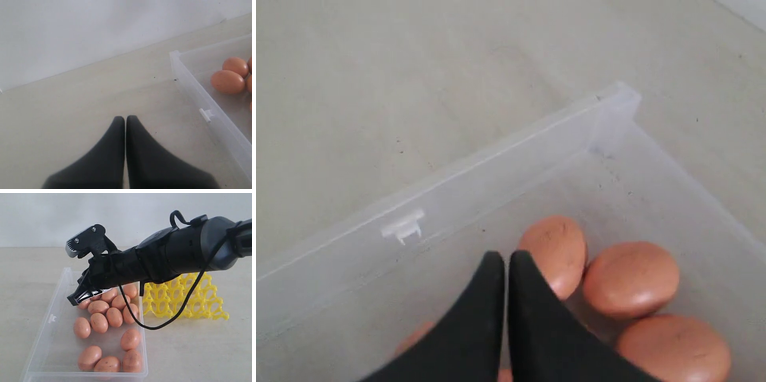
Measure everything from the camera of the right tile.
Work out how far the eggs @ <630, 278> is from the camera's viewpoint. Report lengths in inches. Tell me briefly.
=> Maybe 8.9 inches.
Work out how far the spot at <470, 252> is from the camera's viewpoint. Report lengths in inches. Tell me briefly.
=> Maybe 11.0 inches.
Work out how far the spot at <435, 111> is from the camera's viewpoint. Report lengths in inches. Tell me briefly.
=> Maybe 14.1 inches.
